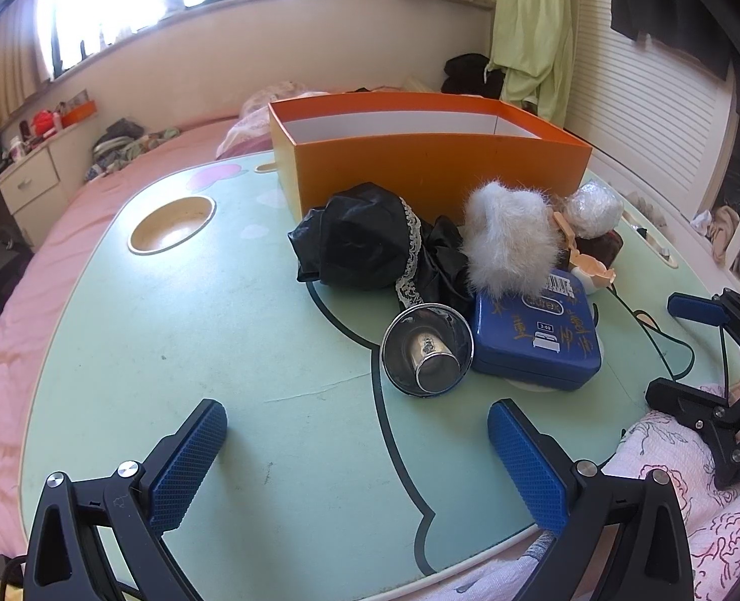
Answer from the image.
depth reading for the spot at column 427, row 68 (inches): 41.2
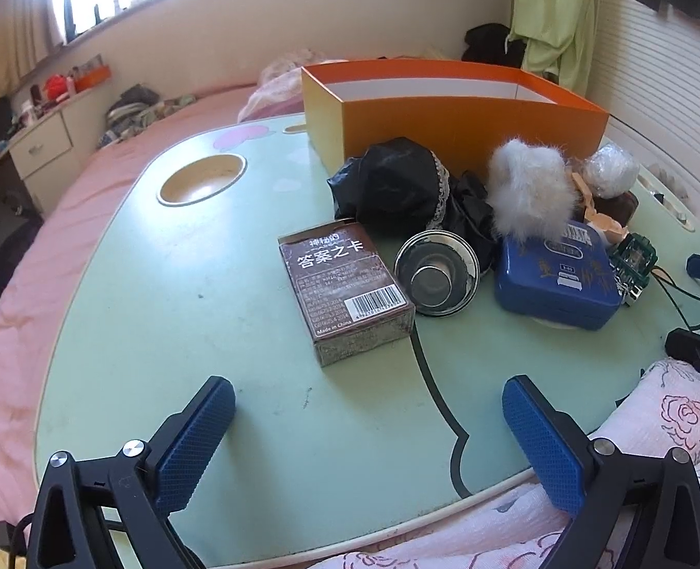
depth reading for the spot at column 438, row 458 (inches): 3.7
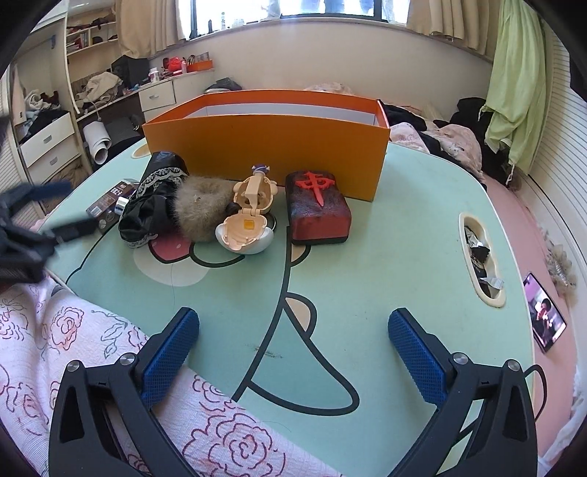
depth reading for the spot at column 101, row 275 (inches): 5.0
